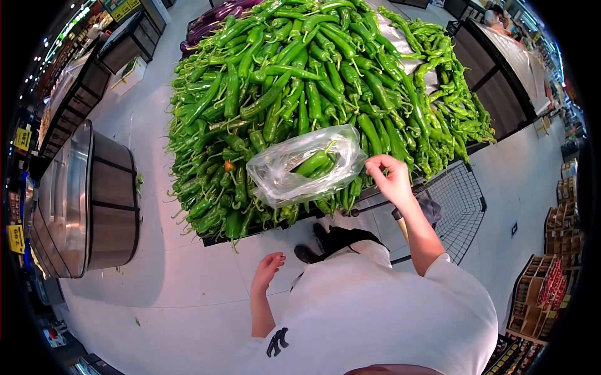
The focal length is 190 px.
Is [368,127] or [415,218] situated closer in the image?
[415,218]

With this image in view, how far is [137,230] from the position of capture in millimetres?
1514

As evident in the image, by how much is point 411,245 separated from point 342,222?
3.992ft

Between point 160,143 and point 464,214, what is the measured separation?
2.877m

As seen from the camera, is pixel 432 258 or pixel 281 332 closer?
pixel 281 332

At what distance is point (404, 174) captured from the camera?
34.2 cm

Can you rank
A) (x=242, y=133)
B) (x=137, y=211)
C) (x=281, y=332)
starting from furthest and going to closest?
(x=137, y=211) → (x=242, y=133) → (x=281, y=332)

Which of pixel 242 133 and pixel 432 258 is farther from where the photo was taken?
pixel 242 133

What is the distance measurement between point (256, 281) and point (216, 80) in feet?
1.878

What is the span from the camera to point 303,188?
1.297 feet

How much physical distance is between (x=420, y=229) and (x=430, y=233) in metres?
0.036

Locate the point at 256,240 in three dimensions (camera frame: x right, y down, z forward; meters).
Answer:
(-0.343, 0.449, 1.508)

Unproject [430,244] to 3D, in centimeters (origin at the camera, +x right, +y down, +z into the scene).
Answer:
(29.8, 13.2, 34.4)

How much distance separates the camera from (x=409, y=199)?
13.68 inches

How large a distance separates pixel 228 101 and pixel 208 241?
0.504 metres

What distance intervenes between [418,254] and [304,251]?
110.9 cm

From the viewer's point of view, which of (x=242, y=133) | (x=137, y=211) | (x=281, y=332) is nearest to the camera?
(x=281, y=332)

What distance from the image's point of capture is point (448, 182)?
1.082m

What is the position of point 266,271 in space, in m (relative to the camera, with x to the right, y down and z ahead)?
(-0.090, 0.245, 0.508)

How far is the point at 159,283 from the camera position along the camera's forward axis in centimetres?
137.3

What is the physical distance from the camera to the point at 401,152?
0.501 metres

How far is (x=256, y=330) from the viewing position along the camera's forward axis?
40.6cm

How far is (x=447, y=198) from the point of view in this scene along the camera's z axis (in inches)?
42.82
